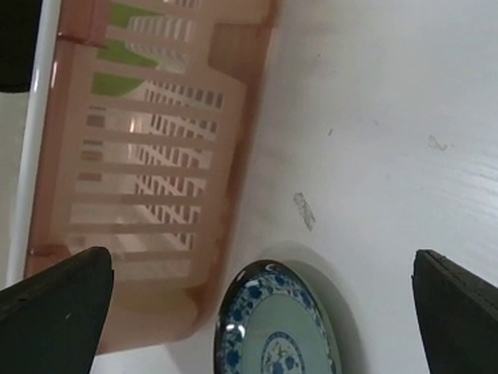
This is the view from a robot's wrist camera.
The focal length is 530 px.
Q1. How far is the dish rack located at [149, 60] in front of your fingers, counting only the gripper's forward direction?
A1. 0.205m.

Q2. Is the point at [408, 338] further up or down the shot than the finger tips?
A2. Down.

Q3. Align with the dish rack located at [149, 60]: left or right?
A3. Left.

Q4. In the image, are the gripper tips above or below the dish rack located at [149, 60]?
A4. Below.

